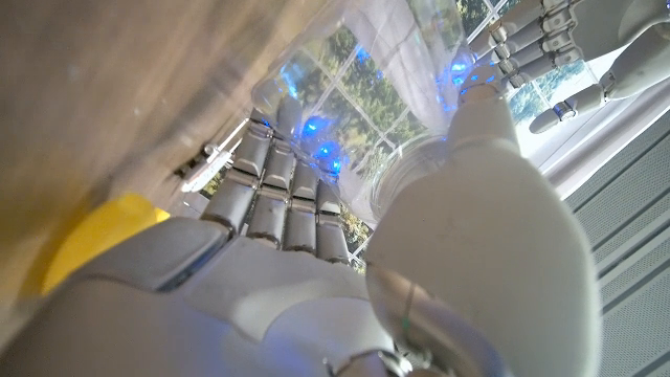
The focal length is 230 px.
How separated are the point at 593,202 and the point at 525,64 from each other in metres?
1.551

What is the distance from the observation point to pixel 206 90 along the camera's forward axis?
0.144m

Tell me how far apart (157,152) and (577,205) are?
1842mm

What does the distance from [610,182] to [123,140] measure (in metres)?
1.945

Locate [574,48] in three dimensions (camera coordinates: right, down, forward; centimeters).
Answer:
(23.5, -13.7, 23.4)

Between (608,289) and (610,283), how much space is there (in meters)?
0.030

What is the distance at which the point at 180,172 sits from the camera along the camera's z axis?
239 mm

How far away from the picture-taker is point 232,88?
7.53 inches

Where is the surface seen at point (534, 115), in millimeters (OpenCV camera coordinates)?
(582, -223, 698)

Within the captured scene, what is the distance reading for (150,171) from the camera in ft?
0.522

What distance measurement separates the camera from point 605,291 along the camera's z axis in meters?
1.108

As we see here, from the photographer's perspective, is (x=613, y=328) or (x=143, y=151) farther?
(x=613, y=328)

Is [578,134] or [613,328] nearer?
[578,134]

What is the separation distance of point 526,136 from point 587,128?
0.195 metres

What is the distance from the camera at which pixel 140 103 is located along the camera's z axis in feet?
0.312

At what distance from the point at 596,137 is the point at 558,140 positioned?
115 millimetres

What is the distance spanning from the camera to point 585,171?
2.472 feet

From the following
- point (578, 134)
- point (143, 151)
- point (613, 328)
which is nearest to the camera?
point (143, 151)

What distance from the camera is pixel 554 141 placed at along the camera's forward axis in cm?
73.5

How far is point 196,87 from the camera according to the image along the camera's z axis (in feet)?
0.419

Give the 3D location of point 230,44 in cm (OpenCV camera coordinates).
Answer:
(-5.9, -7.7, 12.8)

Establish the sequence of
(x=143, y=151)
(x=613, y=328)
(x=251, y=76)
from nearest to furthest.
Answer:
(x=143, y=151) → (x=251, y=76) → (x=613, y=328)
